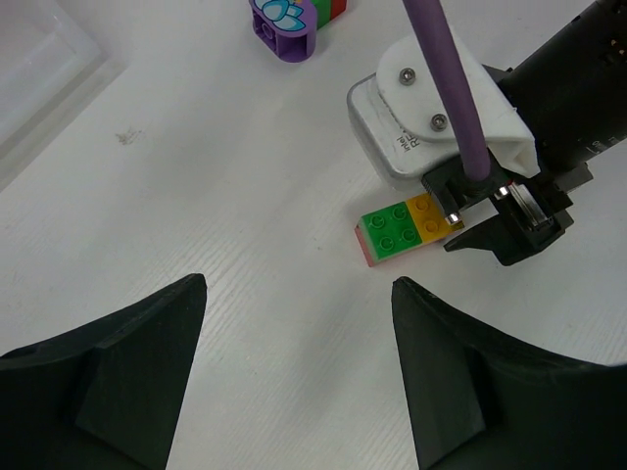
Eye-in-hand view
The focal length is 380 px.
> Would the yellow brick @ <432, 225> appear on the right or left if this photo were shown unmirrored?
right
> Suppose a sheet of paper hides the photo's right half. Would most of the yellow brick @ <432, 225> be hidden?
yes
